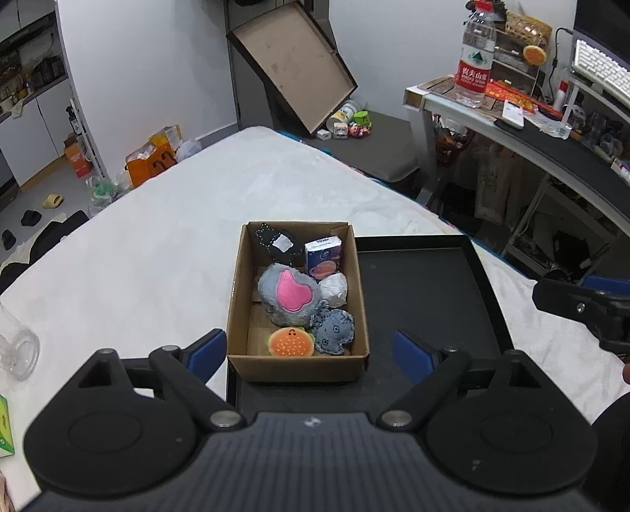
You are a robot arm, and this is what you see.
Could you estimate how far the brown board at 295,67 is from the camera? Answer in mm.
About 767 millimeters from the camera.
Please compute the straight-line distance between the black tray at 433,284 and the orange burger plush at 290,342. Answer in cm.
Close to 26.0 centimeters.
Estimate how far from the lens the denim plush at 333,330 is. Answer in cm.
That's 36.0 centimeters.
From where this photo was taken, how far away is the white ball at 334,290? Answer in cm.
The white ball at 334,290 sits about 39.5 centimeters away.
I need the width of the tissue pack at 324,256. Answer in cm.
I'd estimate 5.1 centimeters.
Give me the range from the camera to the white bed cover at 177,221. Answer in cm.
Estimated at 56.8 centimeters.
